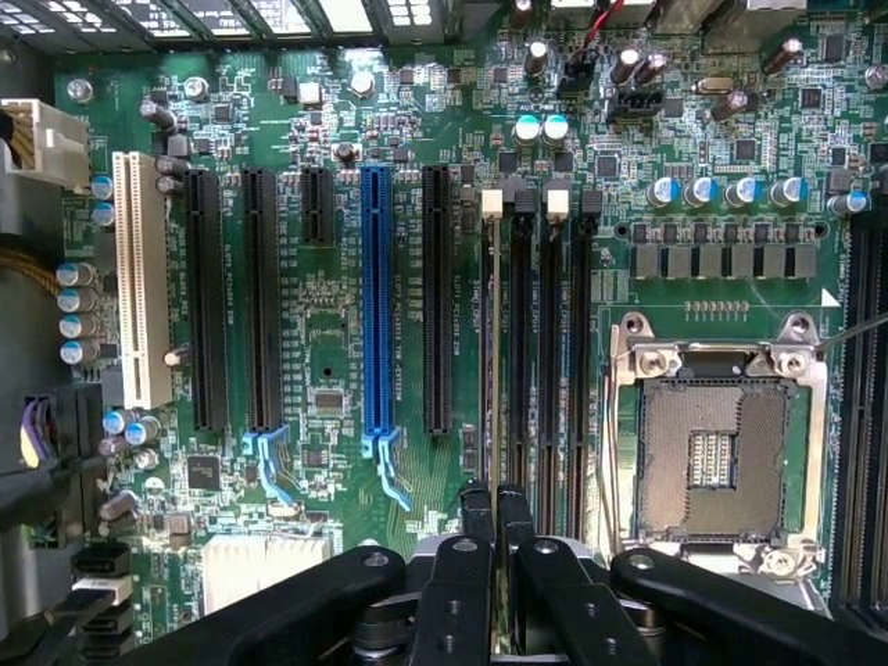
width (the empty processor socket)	4.8 centimetres.
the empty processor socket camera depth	18.9 centimetres.
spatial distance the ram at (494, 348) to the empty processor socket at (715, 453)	8.6 centimetres.
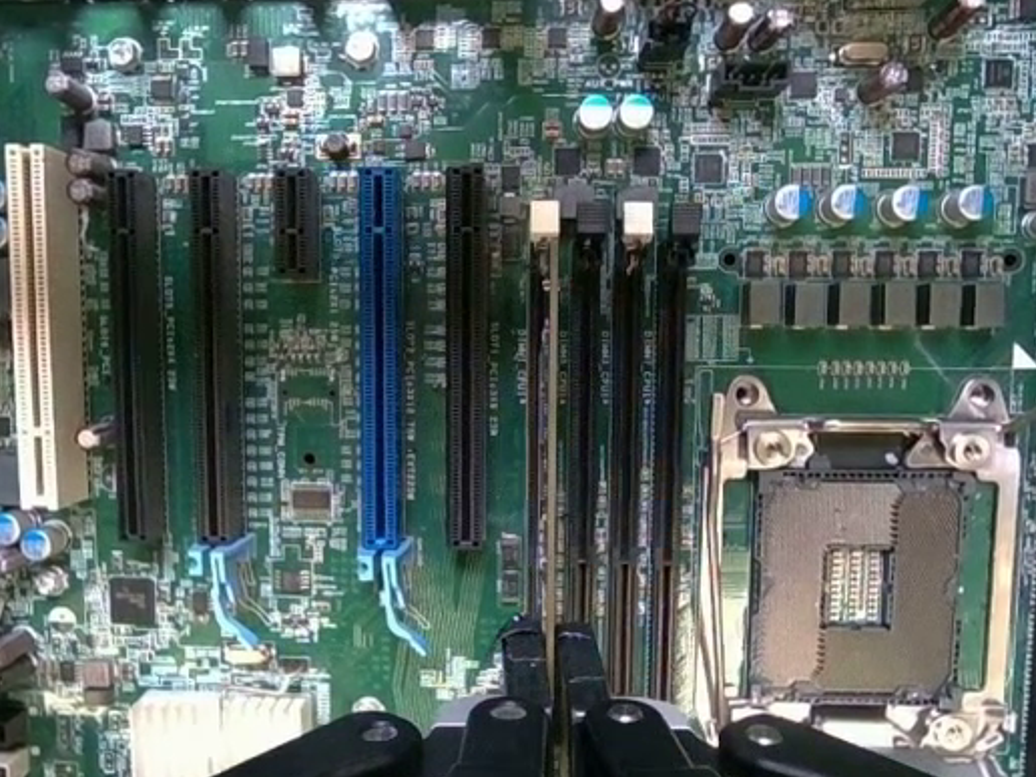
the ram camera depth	19.0 centimetres.
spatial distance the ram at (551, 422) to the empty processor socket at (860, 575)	8.5 centimetres.
